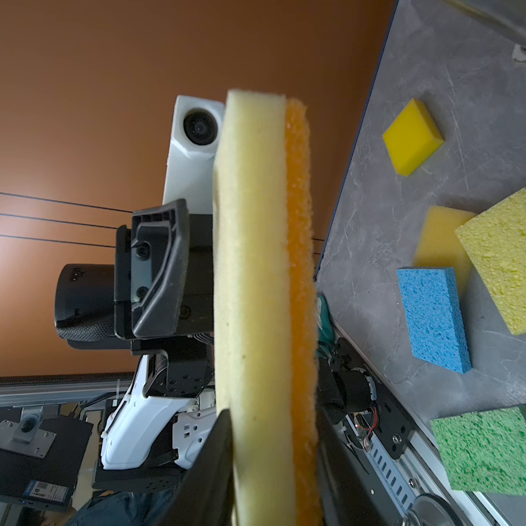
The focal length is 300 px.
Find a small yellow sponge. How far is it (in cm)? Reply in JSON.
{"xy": [412, 136], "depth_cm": 44.3}
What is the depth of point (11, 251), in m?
0.539
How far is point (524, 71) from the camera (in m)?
0.336
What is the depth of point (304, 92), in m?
0.599
